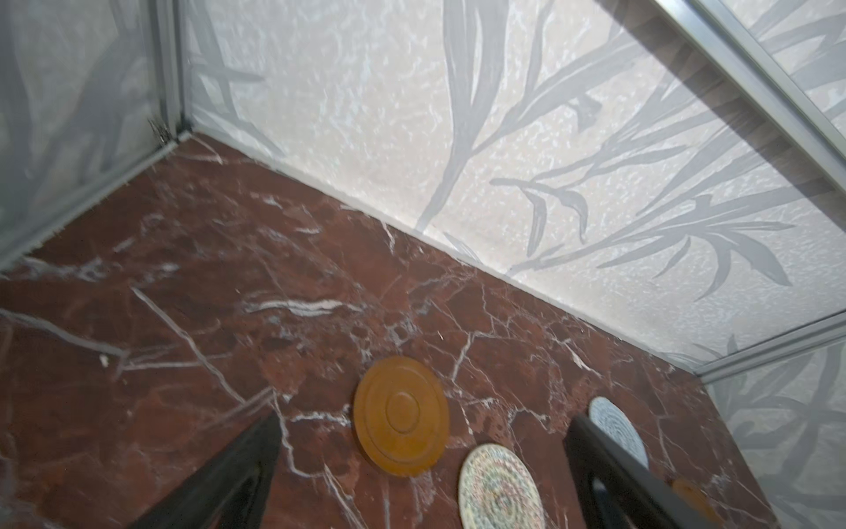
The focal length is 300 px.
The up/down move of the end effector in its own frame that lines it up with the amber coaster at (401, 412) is 18.1 cm down.
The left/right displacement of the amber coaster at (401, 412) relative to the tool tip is 1.9 cm left.
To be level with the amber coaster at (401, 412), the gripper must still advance 15.1 cm.
